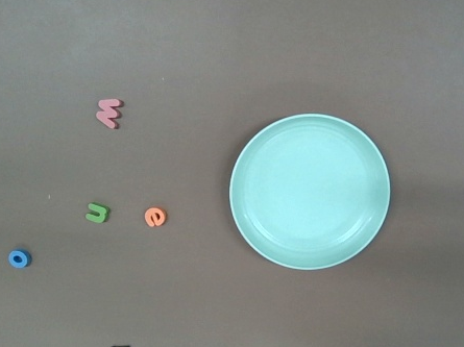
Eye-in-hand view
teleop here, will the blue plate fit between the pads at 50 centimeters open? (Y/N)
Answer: Y
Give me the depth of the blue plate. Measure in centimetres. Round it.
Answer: 52 centimeters
